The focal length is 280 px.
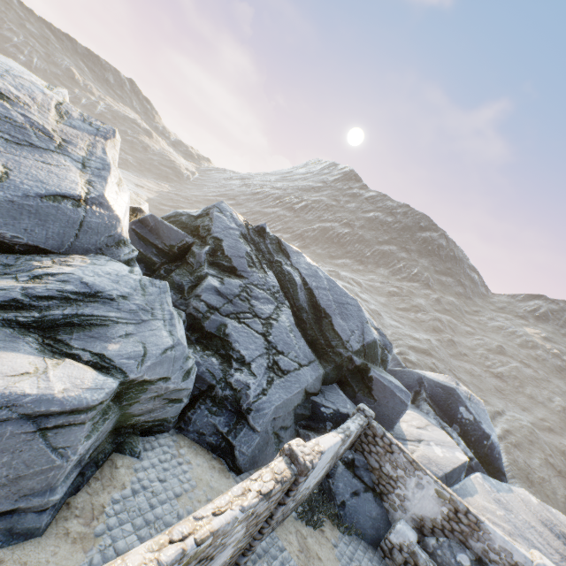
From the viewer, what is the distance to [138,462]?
748 cm

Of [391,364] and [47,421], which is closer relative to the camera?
[47,421]

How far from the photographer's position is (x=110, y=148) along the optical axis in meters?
13.2

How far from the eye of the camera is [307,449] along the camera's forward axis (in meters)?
6.47

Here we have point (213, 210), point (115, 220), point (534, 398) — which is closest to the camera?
point (115, 220)

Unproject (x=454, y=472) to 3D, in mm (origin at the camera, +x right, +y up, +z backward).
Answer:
(7559, -8379, -12500)

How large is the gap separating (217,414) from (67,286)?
19.3 ft

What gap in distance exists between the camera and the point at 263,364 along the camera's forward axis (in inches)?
412

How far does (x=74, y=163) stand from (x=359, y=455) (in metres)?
15.5

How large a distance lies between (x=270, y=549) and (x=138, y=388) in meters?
5.49

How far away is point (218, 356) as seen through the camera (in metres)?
10.4

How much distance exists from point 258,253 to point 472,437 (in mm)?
16721

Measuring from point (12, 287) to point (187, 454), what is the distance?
21.2 ft

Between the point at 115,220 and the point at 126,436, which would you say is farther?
the point at 115,220

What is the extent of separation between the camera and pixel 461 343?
179 feet

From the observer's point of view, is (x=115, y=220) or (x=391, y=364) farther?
(x=391, y=364)

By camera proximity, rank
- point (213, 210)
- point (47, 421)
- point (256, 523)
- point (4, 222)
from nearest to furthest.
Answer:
point (47, 421) → point (256, 523) → point (4, 222) → point (213, 210)

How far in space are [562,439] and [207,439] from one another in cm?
5104

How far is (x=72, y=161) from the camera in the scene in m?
10.5

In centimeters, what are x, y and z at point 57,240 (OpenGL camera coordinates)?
(-691, 132, -869)

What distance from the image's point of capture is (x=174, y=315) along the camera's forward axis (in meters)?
9.03

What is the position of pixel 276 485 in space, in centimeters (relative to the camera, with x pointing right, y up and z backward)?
(-12, -382, -532)

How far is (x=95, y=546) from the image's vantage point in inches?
215
